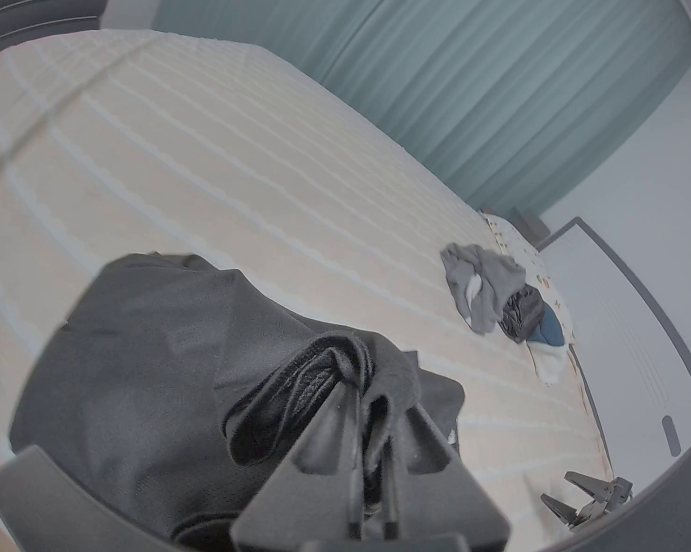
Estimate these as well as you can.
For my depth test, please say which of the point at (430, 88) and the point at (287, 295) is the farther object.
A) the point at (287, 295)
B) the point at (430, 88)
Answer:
B
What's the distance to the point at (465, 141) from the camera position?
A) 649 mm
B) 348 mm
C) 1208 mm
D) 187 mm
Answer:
C
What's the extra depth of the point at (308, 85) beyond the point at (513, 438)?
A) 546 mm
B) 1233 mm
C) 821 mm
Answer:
A
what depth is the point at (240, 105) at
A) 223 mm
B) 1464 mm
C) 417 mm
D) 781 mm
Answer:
C
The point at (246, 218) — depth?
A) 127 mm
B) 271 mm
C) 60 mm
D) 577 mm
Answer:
B
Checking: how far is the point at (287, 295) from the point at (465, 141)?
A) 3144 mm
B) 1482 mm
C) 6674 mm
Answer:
B
